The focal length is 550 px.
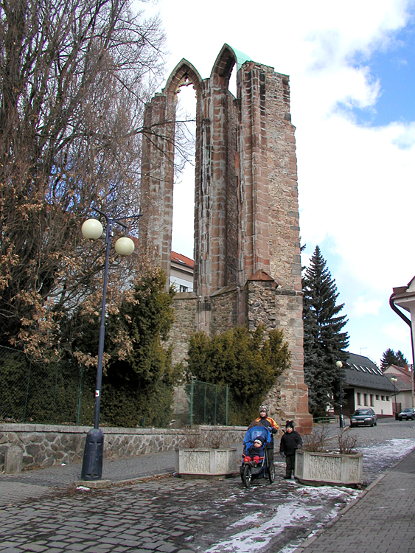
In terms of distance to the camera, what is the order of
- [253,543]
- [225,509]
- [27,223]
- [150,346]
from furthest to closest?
[150,346] > [27,223] > [225,509] > [253,543]

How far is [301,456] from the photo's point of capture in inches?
355

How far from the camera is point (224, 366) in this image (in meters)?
19.1

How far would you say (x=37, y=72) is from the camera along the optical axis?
1272 cm

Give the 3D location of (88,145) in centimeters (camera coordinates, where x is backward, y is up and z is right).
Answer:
(-1284, 307, -279)

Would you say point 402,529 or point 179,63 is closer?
point 402,529

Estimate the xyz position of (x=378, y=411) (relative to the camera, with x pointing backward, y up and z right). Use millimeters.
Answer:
(-58062, -14370, 18168)

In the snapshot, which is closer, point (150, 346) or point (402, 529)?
point (402, 529)

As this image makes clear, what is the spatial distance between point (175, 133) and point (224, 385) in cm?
865

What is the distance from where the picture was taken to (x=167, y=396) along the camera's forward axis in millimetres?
15445

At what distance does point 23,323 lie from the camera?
10766mm

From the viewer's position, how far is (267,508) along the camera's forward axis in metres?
6.73

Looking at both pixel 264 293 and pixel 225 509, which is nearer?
pixel 225 509

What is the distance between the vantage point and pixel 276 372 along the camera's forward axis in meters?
20.8

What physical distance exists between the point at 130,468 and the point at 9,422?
2453mm

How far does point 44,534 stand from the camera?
523cm

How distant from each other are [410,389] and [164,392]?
60392 mm

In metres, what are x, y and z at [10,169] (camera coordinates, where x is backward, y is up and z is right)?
(-11.32, 2.22, -4.08)

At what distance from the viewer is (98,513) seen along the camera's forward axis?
6.34 meters

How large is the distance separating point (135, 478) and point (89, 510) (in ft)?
8.63

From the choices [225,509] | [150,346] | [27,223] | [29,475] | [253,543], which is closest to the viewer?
[253,543]

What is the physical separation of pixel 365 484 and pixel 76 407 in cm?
652

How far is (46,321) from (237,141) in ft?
51.0
